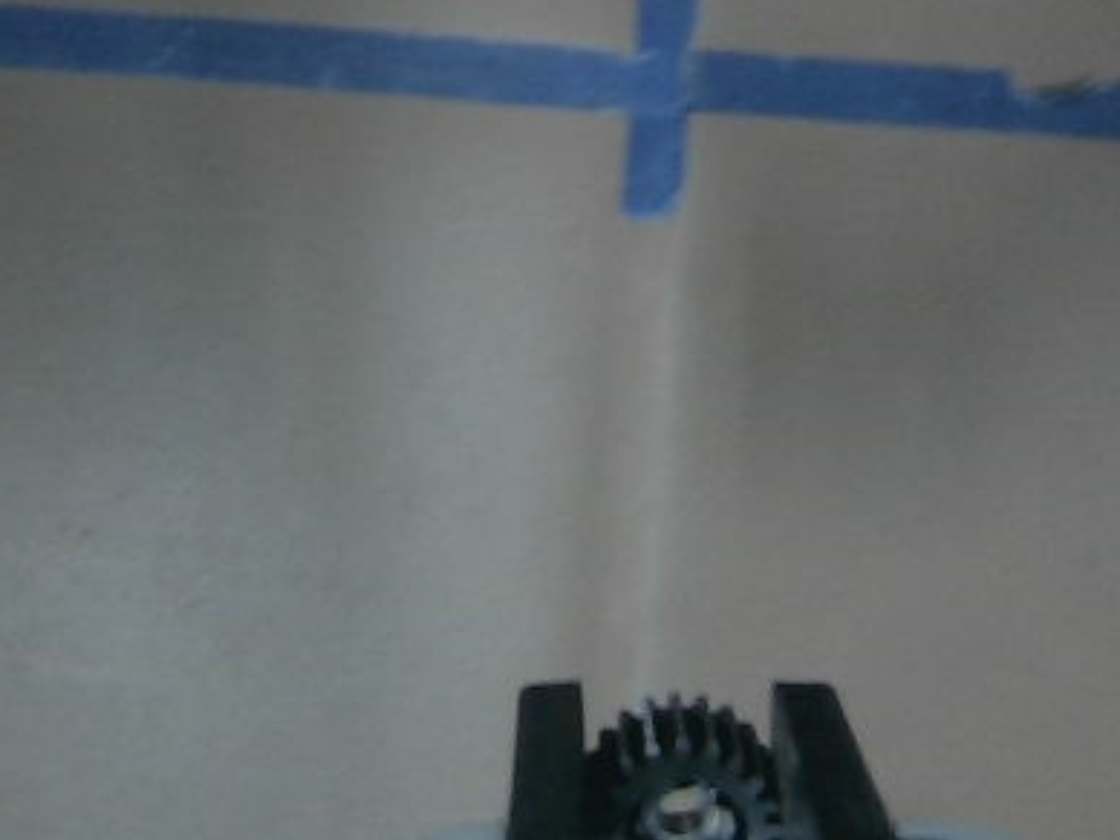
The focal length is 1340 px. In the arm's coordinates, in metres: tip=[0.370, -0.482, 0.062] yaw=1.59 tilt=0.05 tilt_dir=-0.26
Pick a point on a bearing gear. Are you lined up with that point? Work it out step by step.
Bearing gear: at (682, 775)
Spot straight below the gripper: (653, 556)
Gap right in the picture ~ -0.001 m
Gap up in the picture ~ 0.013 m (measured in the arm's xy plane; from this camera angle, the point appears below the landing spot)
Picture right, in the arm's axes = (cos(yaw), sin(yaw)) = (cos(1.59), sin(1.59)) = (-0.019, 1.000)
Picture up, in the arm's axes = (-sin(yaw), cos(yaw)) = (-1.000, -0.019)
Move = gap right * picture right + gap up * picture up = -0.001 * (-0.019, 1.000) + 0.013 * (-1.000, -0.019) = (-0.013, -0.001) m
Goal = tip + move = (0.370, -0.482) + (-0.013, -0.001) = (0.357, -0.483) m
Distance to move = sqrt((-0.013)**2 + (-0.001)**2) = 0.013 m
Lined up (within 0.02 m)? 0.013 < 0.02, so yes
